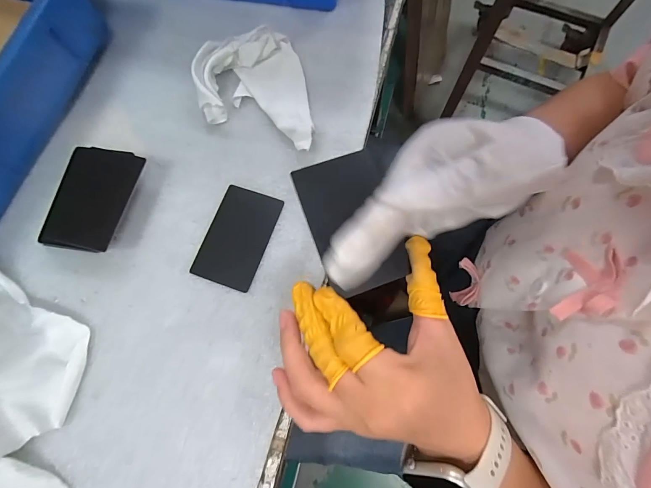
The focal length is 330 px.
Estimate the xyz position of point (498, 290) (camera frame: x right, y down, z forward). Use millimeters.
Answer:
(134, 36, 253)

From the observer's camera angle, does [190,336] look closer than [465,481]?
No

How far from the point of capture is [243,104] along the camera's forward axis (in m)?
0.313

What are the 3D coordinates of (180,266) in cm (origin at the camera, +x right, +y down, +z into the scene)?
(-12.1, 1.8, 27.3)

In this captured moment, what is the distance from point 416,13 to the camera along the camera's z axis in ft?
2.734

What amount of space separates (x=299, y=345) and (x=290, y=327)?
0.49 inches

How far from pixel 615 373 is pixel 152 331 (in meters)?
0.298

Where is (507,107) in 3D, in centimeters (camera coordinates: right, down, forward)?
(66.5, -49.9, 119.2)

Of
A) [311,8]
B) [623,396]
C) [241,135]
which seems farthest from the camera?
[311,8]

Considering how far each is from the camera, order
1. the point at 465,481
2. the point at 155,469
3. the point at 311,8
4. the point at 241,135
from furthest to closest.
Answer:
the point at 311,8
the point at 241,135
the point at 155,469
the point at 465,481

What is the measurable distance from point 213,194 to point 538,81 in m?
1.200

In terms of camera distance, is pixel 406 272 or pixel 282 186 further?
pixel 282 186

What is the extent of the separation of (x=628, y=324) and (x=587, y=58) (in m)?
1.324

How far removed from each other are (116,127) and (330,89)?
20.7cm

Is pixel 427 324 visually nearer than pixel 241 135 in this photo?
Yes

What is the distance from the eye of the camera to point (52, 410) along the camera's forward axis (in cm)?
23.9

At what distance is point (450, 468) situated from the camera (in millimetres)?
185

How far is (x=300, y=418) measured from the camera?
0.621ft

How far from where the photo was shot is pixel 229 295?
0.266 meters

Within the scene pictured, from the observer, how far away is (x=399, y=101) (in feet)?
3.775

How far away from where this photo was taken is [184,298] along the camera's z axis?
0.873 ft

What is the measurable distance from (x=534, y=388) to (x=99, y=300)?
32.1cm

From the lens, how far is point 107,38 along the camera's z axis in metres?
0.331
